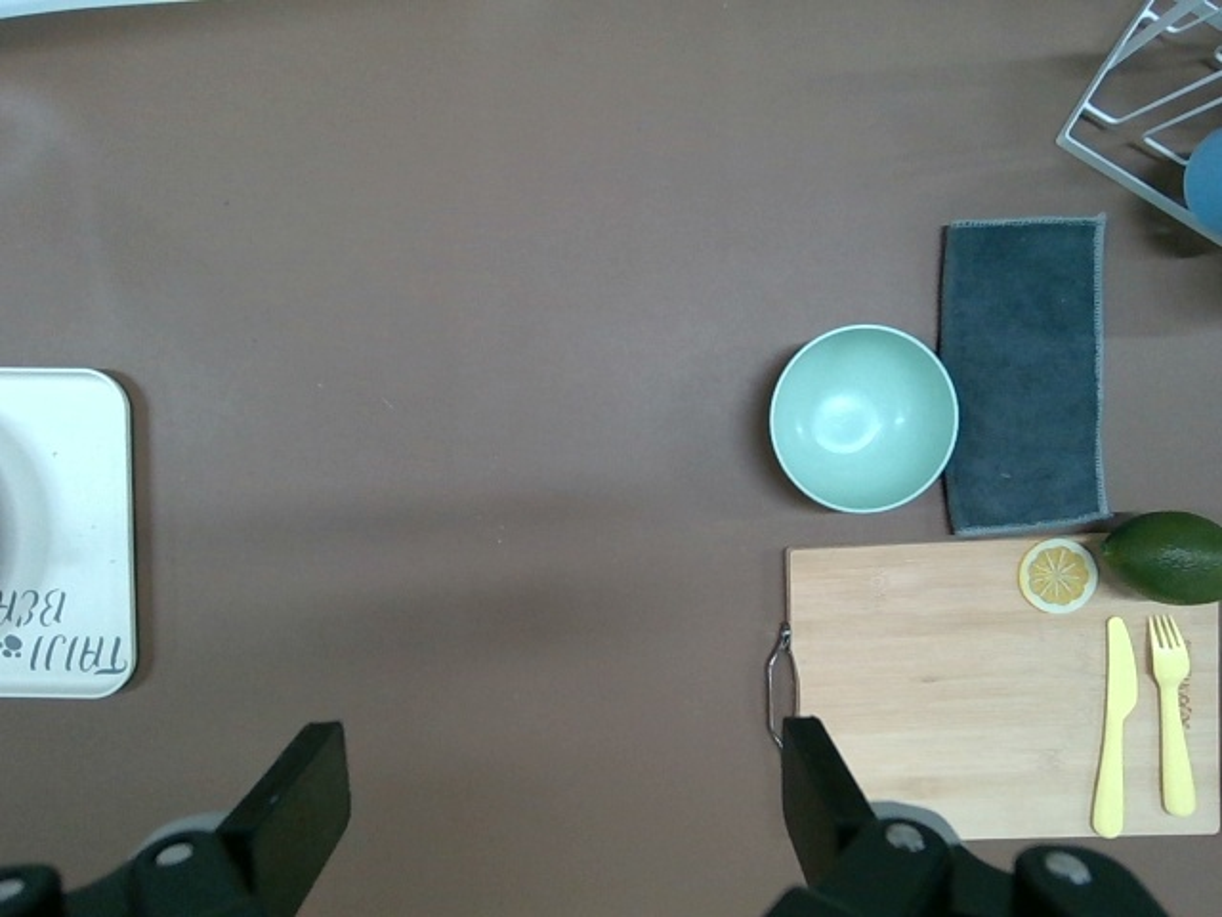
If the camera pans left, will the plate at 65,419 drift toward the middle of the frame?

yes

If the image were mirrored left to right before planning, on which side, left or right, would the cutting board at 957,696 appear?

left

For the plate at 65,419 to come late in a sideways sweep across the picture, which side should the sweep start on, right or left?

right

